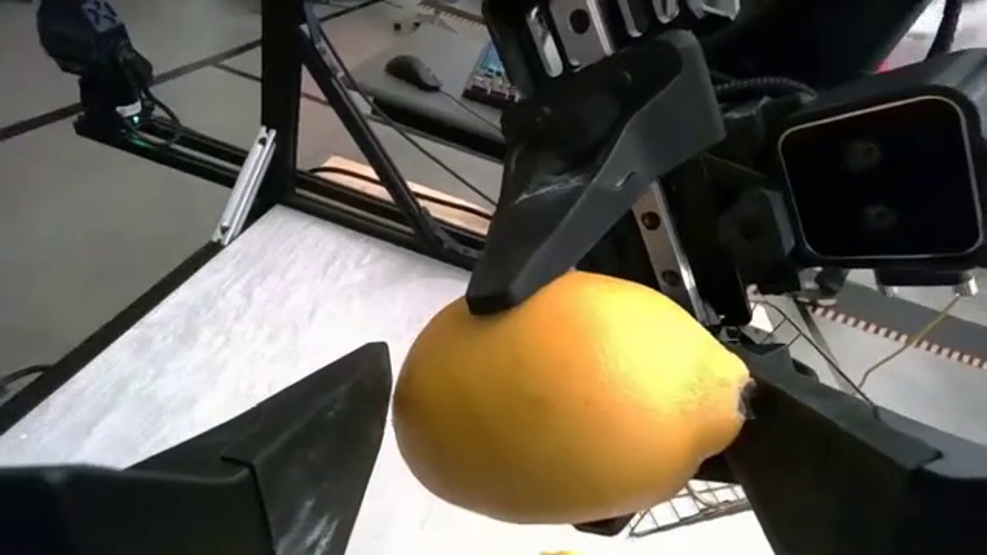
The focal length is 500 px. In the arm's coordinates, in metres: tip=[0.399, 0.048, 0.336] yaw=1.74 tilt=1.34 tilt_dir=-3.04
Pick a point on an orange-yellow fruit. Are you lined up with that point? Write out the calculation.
Orange-yellow fruit: at (566, 395)
Going straight down, the gripper lands at: (547, 365)
Gap right in the picture ≈ -0.002 m
Gap up in the picture ≈ -0.020 m
Picture right, in the arm's axes = (cos(yaw), sin(yaw)) = (cos(1.74), sin(1.74)) = (-0.168, 0.986)
Picture up, in the arm's axes = (-sin(yaw), cos(yaw)) = (-0.986, -0.168)
Move = gap right × picture right + gap up × picture up = -0.002 × (-0.168, 0.986) + (-0.020) × (-0.986, -0.168) = (0.020, 0.001) m
Goal = tip + move = (0.399, 0.048) + (0.020, 0.001) = (0.419, 0.049) m
Distance to move = √(0.020² + 0.001²) = 0.02002 m
Lined up (within 0.02 m)? 0.02002 ≥ 0.02, so no
